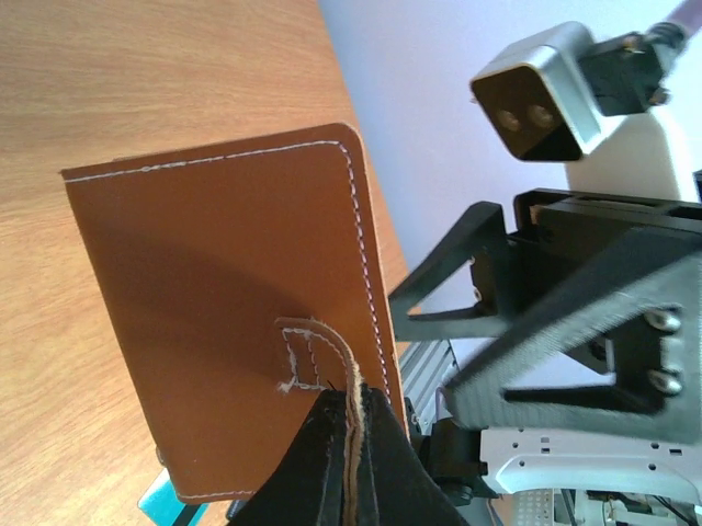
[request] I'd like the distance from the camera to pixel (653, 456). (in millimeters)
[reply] 368
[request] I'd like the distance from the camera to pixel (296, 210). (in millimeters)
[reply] 88
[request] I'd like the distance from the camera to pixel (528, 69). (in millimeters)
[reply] 140
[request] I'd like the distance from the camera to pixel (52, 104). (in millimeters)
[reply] 313
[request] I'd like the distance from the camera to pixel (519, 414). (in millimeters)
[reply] 127
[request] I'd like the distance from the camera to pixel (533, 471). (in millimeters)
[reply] 415
